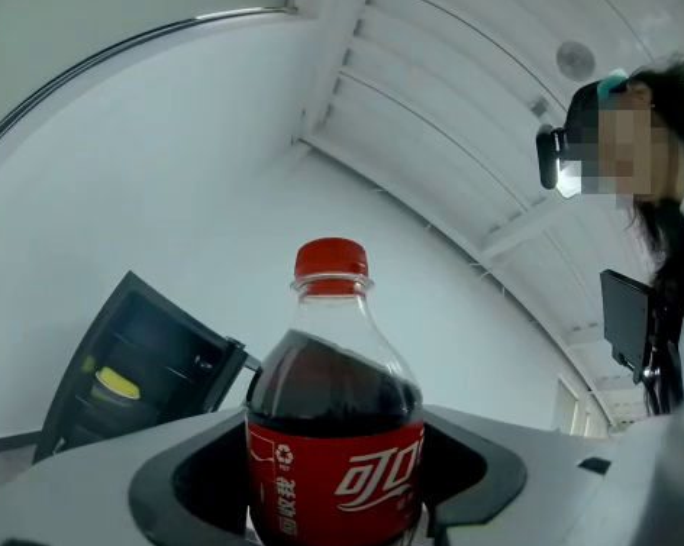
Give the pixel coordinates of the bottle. x=334, y=462
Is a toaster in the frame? no
